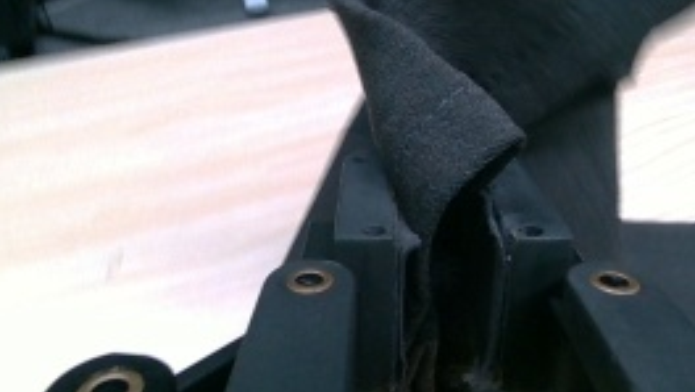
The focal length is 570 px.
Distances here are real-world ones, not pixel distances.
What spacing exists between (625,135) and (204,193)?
10.79 inches

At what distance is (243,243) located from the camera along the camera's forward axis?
313 millimetres

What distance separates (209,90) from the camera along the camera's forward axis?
41.1 cm

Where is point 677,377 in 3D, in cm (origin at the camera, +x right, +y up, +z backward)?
(3.3, -1.8, -5.5)

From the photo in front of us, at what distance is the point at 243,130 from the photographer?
14.94 inches

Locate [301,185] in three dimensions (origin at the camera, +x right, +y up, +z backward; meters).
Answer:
(-0.027, 0.007, -0.343)

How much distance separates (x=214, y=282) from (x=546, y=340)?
0.772 ft

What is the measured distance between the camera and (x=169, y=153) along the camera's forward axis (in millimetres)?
365

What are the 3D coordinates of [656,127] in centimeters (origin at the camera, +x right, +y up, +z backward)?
(21.1, 4.7, -37.6)

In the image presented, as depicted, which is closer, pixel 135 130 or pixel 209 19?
pixel 135 130

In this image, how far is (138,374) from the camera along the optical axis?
0.063m

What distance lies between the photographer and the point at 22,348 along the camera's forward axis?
0.273 meters

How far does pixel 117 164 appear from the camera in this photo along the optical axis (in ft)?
1.175

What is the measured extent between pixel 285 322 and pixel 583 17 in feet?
0.270

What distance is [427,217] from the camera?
8.8 cm

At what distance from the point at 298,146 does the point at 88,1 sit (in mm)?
1913

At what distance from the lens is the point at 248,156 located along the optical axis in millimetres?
362

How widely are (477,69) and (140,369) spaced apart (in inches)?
3.17

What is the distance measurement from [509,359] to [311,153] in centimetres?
28.8

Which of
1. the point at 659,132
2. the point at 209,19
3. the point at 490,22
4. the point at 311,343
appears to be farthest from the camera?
the point at 209,19

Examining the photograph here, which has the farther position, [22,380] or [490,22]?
[22,380]

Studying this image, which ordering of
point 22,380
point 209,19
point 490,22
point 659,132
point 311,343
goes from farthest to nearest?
1. point 209,19
2. point 659,132
3. point 22,380
4. point 490,22
5. point 311,343

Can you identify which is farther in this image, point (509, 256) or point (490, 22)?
point (490, 22)
